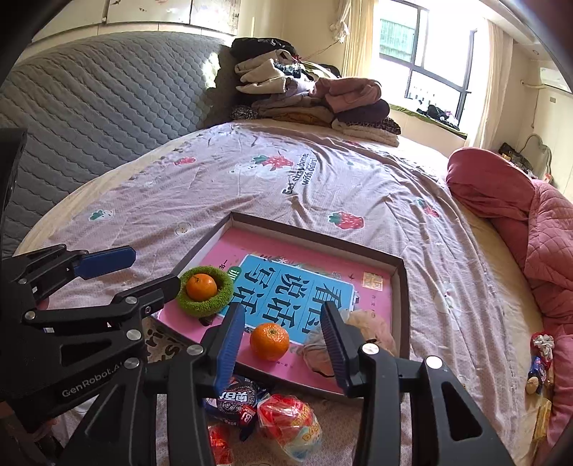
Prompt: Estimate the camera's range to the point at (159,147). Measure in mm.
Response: 698 mm

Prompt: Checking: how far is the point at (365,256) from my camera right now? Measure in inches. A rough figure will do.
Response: 13 in

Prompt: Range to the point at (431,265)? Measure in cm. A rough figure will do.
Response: 34 cm

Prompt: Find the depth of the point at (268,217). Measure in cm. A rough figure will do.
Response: 42 cm

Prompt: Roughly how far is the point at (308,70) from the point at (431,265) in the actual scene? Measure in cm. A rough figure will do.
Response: 165 cm

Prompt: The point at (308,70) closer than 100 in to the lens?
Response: Yes

